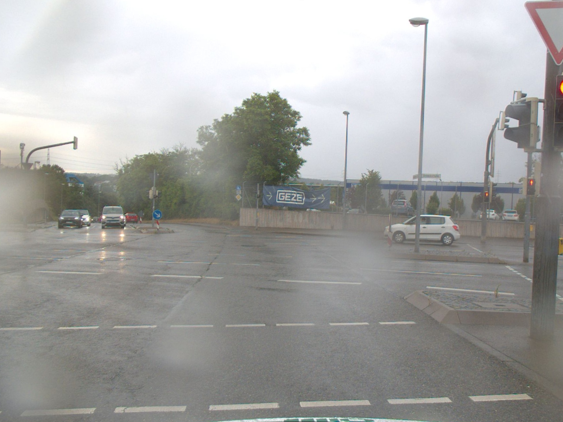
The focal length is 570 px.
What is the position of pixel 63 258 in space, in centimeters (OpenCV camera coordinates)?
(-667, 139, 1761)

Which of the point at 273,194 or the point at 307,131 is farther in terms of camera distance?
the point at 307,131

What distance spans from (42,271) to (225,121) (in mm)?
45871

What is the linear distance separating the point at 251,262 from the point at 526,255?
9894 millimetres

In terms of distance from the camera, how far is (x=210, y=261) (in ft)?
55.3

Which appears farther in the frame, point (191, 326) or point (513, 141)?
point (191, 326)

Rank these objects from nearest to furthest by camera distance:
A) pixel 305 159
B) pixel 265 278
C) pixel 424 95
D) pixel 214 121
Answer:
pixel 265 278 → pixel 424 95 → pixel 305 159 → pixel 214 121

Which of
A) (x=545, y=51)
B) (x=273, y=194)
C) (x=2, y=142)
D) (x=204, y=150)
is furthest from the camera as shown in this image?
(x=204, y=150)

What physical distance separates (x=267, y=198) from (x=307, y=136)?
29.9 ft

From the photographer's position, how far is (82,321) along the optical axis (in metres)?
7.68

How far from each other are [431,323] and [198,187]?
218ft

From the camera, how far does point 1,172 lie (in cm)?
3929

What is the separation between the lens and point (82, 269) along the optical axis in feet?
46.9

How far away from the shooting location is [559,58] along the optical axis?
6714 millimetres

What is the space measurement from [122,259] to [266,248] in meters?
6.53

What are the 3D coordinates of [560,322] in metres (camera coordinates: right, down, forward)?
(3.93, 1.50, 7.89)

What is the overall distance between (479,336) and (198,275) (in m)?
7.32

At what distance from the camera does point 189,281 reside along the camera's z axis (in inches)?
472

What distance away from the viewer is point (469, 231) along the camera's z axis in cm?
2876

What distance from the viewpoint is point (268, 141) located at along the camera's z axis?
47.9 meters

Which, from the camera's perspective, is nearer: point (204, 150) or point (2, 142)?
point (2, 142)

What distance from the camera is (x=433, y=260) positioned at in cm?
1824

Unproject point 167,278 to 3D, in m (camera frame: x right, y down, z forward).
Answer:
(-2.44, 1.39, 12.30)
